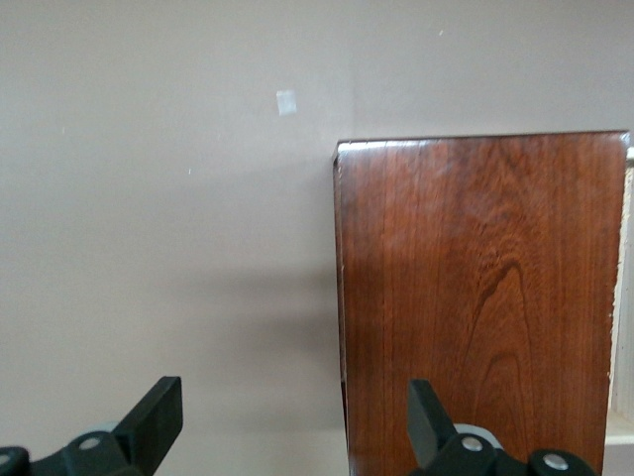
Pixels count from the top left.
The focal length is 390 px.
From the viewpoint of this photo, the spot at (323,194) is 0.550 metres away.
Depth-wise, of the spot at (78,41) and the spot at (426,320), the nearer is the spot at (426,320).
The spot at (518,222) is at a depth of 0.343 metres.
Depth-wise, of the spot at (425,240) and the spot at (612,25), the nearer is the spot at (425,240).
